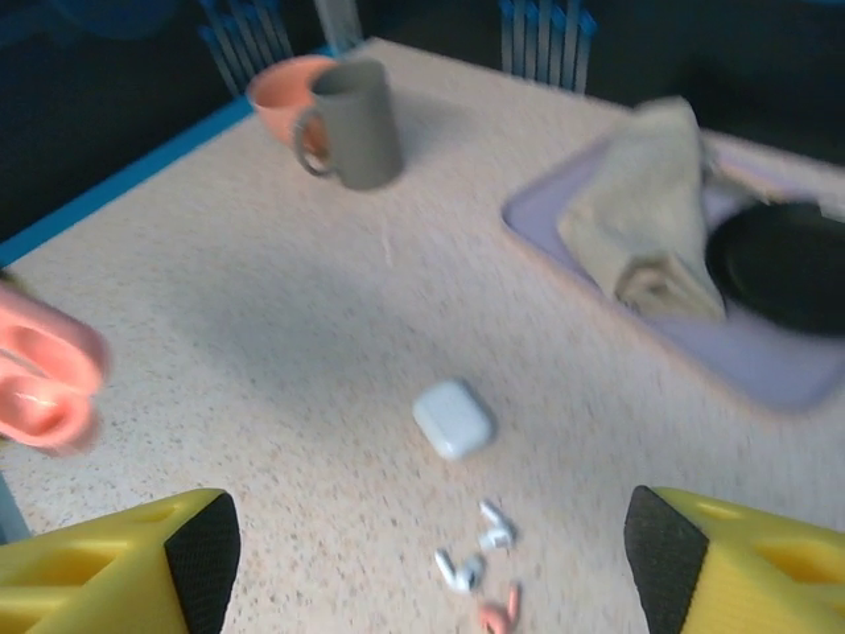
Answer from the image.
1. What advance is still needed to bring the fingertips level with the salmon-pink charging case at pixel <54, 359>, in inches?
2.7 inches
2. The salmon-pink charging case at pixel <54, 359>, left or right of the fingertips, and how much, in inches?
4.6 inches left
